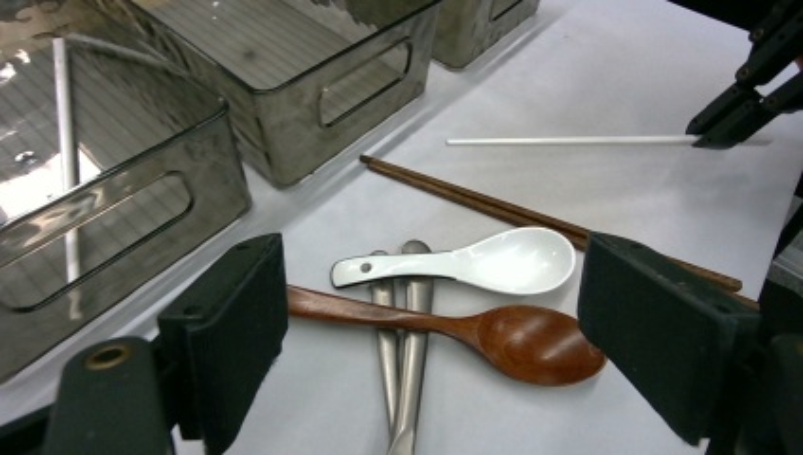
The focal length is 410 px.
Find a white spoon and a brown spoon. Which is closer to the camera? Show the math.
White spoon: at (517, 262), depth ≈ 23.4 cm
Brown spoon: at (527, 338), depth ≈ 20.3 cm
Comparison: 20.3 < 23.4
Closer: brown spoon
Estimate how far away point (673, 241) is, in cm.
26.9
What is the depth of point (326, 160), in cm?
27.4
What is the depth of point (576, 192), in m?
0.285
